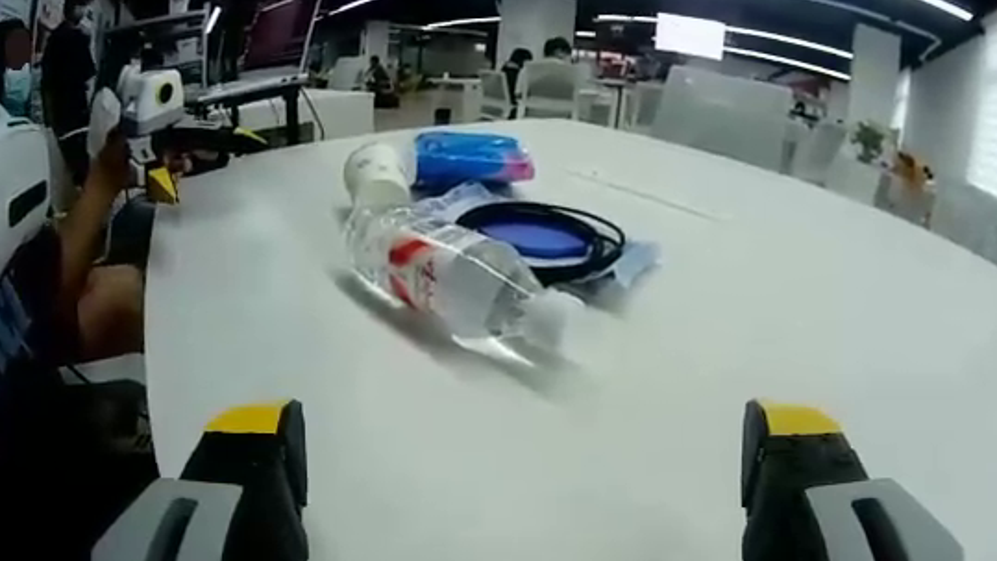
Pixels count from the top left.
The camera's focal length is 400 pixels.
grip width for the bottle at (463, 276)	0.05 metres
